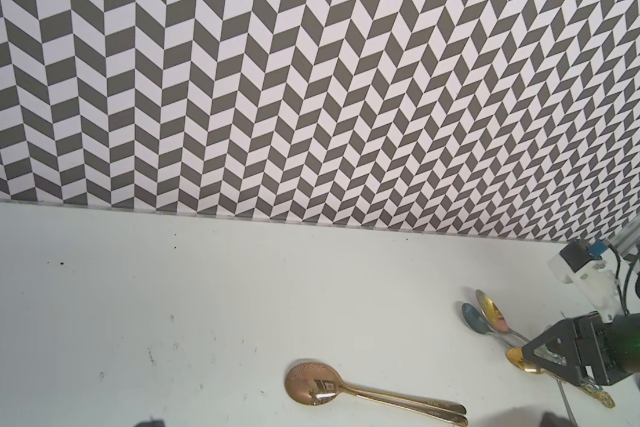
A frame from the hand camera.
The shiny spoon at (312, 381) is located 13.2 inches from the end effector's fingertips.
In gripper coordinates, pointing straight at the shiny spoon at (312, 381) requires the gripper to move down.
